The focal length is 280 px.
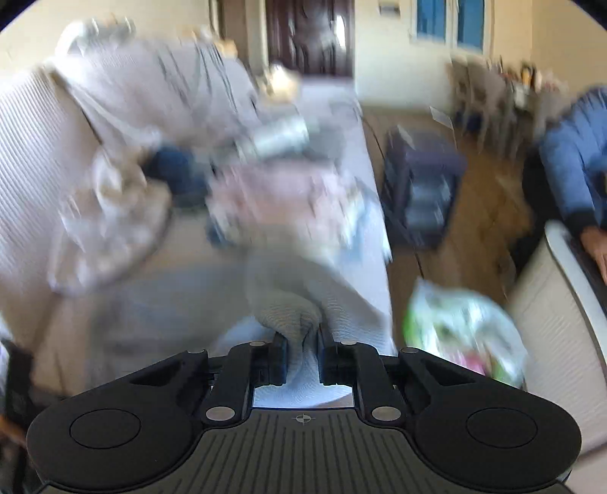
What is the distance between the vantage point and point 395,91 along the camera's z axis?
2776 millimetres

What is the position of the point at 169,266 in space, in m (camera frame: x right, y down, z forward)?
(-0.234, 0.006, 0.445)

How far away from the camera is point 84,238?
41.8cm

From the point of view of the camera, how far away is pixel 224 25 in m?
1.886

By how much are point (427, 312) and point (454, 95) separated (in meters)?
3.237

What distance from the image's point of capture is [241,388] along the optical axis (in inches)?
2.63

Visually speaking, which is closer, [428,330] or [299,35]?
[428,330]

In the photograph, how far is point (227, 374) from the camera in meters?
0.073

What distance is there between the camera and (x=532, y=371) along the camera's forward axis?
16.71 inches

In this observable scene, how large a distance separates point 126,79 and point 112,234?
553 millimetres

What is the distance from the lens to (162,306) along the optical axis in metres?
0.377

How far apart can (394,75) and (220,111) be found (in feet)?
8.573

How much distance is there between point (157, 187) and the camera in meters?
0.532

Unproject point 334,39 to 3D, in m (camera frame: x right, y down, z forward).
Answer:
(0.335, -2.600, 2.522)

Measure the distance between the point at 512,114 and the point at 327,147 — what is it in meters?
2.205

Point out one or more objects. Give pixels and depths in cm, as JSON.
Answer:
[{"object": "green-white bag", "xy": [462, 326], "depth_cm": 48.5}, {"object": "dark crate", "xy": [421, 189], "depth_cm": 88.0}]

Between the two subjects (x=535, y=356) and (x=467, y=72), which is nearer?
(x=535, y=356)
